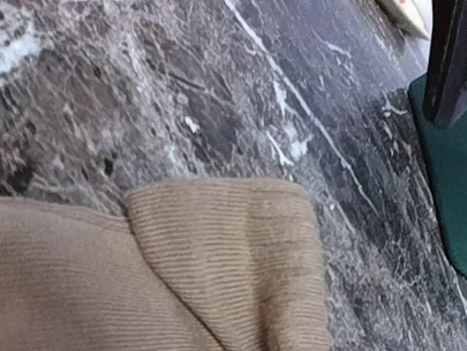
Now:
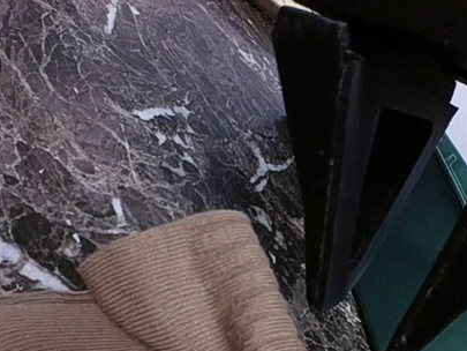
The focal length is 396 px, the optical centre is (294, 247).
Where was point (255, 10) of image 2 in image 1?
[383, 13]
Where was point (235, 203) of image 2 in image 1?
[374, 114]
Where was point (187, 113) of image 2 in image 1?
[350, 56]
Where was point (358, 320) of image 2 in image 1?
[436, 221]
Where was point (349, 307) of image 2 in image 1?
[432, 210]
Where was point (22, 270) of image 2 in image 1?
[283, 78]
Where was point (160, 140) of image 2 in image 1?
[338, 62]
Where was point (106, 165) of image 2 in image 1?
[316, 59]
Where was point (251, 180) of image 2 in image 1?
[382, 108]
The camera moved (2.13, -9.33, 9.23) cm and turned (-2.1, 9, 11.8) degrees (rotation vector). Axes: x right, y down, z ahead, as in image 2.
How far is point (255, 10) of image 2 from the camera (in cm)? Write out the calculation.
In image 1: (383, 13)
Lens distortion: too large to triangulate
Depth by eye ≈ 35.9 cm
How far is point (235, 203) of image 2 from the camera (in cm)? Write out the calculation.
In image 1: (374, 114)
Lens distortion: too large to triangulate
Depth by eye ≈ 18.5 cm
